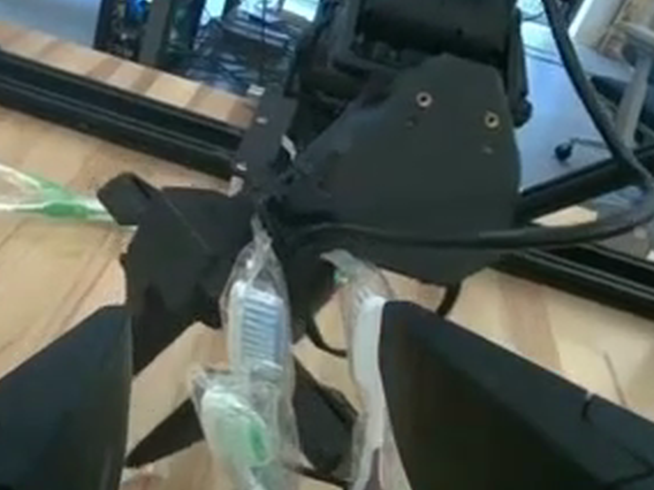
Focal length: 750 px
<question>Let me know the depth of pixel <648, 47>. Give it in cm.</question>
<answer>around 243 centimeters</answer>
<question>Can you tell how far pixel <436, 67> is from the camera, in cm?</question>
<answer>around 26 centimeters</answer>
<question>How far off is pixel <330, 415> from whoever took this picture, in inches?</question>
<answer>around 12 inches</answer>
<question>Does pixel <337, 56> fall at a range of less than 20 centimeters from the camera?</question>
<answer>no</answer>
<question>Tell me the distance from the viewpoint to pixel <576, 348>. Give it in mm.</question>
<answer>around 618 millimeters</answer>
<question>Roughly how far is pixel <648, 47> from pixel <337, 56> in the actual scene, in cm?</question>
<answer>around 240 centimeters</answer>
